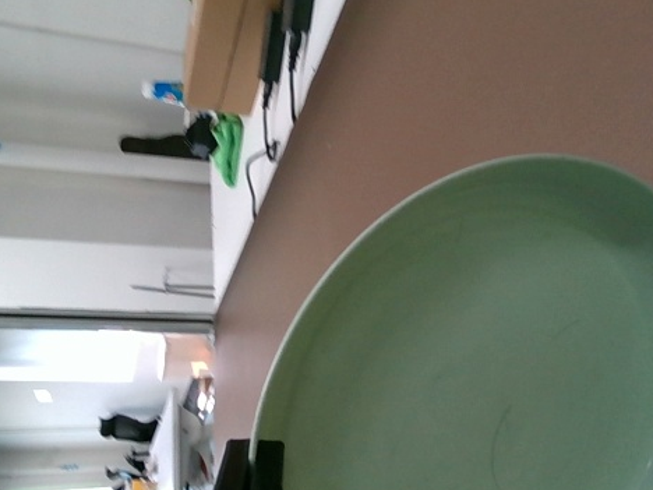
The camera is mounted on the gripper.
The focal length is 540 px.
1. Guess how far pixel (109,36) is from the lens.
~2158 millimetres
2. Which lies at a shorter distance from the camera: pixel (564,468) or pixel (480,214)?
Pixel (480,214)
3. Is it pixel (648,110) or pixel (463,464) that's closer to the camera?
Pixel (463,464)
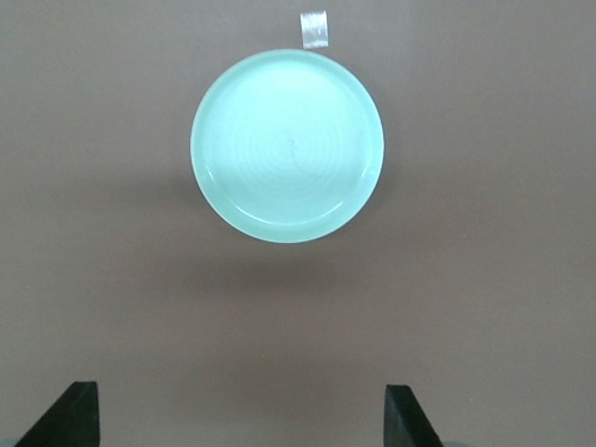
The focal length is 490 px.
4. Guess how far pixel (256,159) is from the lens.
~477 millimetres
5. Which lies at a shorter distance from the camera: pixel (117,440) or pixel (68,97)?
Pixel (68,97)
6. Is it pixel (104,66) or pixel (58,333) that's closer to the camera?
Pixel (104,66)
